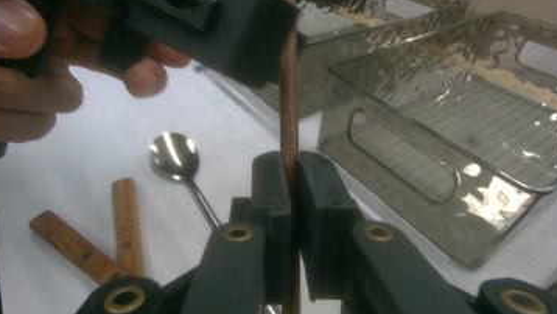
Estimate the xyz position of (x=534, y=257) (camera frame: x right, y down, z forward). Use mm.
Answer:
(169, 67, 233)

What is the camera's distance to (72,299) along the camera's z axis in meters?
0.186

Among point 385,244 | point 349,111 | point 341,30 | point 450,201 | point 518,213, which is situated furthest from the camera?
point 341,30

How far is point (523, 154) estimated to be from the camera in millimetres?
312

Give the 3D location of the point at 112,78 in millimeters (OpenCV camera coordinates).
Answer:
(-185, -88, 367)

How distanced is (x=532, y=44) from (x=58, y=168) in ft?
1.552

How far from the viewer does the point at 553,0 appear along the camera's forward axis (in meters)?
1.247

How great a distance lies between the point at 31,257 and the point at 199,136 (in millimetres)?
155

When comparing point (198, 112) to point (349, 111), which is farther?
point (198, 112)

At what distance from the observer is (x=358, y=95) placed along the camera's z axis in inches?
9.28

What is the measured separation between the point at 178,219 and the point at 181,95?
6.44 inches

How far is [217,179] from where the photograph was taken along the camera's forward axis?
265 mm

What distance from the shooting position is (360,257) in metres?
0.062

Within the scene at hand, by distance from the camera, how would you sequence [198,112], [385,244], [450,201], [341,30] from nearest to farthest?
[385,244]
[450,201]
[198,112]
[341,30]

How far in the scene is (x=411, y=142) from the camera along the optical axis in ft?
0.702

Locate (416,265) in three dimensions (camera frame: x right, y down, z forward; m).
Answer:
(0.023, 0.018, 0.058)

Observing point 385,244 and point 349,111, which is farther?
point 349,111

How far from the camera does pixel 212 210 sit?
24.1 centimetres

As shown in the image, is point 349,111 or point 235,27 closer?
point 235,27

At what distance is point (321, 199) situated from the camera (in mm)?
73

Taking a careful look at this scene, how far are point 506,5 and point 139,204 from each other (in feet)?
5.305

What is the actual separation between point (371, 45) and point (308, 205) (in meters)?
0.288

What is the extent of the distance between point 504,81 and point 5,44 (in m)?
0.458
